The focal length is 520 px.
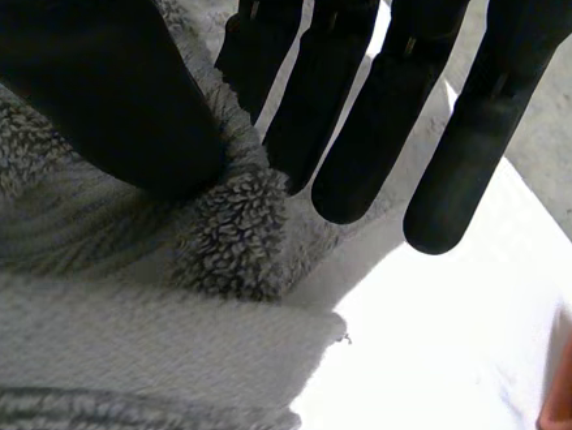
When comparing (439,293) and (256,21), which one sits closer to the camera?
(256,21)

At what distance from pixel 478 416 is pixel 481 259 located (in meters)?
0.134

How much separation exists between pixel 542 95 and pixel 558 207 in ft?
0.412

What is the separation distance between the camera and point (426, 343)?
235 millimetres

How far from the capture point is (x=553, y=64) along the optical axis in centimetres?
55.5

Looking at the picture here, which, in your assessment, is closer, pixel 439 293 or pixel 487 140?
pixel 487 140

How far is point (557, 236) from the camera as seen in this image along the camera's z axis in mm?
546

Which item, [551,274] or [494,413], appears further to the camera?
[551,274]

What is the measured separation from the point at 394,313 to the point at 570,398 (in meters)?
0.135

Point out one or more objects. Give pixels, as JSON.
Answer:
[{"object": "grey towel", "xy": [60, 360]}]

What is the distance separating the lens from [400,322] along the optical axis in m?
0.230

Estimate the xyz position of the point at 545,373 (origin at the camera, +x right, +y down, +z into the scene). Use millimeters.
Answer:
(156, 95, 305)

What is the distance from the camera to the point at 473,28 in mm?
585

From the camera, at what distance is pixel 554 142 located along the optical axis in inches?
22.45

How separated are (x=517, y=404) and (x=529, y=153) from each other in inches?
15.63

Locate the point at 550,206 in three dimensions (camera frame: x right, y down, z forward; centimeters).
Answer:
(29.9, -0.9, 58.5)

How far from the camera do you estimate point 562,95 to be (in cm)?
55.6

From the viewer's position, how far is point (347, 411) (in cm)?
17.6
